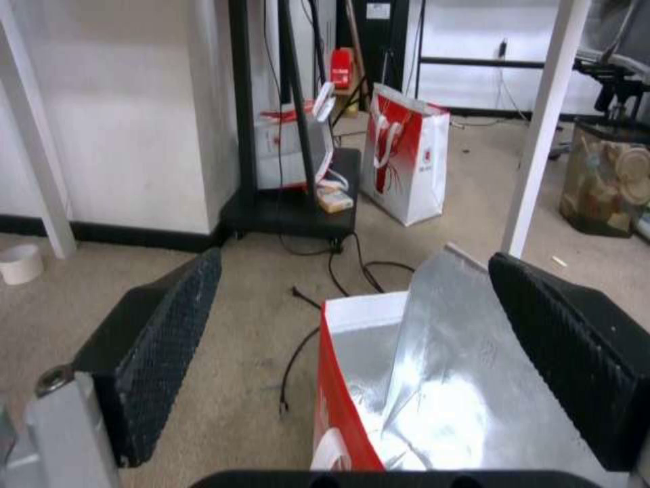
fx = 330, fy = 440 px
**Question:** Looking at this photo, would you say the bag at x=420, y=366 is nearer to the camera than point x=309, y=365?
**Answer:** yes

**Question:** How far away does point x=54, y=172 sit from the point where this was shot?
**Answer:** about 929 mm

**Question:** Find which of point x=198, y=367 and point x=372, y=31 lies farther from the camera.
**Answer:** point x=372, y=31

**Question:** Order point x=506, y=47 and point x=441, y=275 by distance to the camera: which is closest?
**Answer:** point x=441, y=275

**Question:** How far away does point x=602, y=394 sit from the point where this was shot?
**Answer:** about 74 mm

